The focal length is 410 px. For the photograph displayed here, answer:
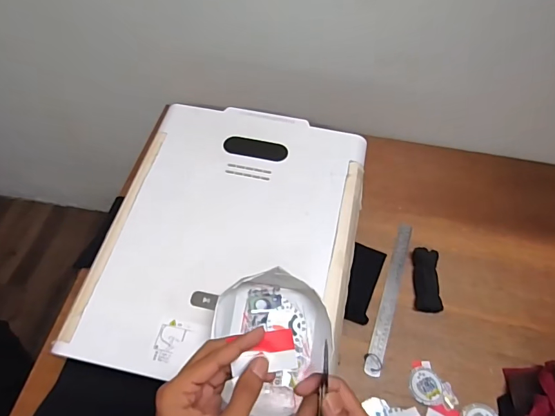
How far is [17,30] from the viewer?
1844mm

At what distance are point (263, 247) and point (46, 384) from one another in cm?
45.3

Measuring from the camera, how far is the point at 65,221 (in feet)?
6.046

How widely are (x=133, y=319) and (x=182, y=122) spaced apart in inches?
15.25

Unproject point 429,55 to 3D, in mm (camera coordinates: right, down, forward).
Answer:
(374, -376, 996)

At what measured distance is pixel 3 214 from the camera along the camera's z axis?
72.19 inches

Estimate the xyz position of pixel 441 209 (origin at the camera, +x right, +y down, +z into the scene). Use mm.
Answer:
(372, 4, 920)

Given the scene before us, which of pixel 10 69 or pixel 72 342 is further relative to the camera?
pixel 10 69

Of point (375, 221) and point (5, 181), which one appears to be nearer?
point (375, 221)

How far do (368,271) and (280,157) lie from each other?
29.3 centimetres

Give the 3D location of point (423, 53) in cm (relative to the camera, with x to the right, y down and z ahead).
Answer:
(36.2, -38.4, 100.7)

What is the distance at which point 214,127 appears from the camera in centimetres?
79.3

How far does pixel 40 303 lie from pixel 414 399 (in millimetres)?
1548

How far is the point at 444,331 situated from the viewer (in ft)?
2.504

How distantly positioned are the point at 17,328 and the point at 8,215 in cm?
53.4

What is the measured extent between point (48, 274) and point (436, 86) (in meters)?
1.656

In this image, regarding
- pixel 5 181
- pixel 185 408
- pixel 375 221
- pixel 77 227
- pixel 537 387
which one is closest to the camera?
pixel 185 408

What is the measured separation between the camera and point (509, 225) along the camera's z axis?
2.824 feet

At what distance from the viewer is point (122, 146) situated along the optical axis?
2.230 meters

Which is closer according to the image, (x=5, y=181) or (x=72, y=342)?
(x=72, y=342)

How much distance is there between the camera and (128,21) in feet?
6.834

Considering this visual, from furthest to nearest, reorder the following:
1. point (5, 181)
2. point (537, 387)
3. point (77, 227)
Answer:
point (5, 181) → point (77, 227) → point (537, 387)

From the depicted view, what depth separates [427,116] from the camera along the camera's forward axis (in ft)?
3.473
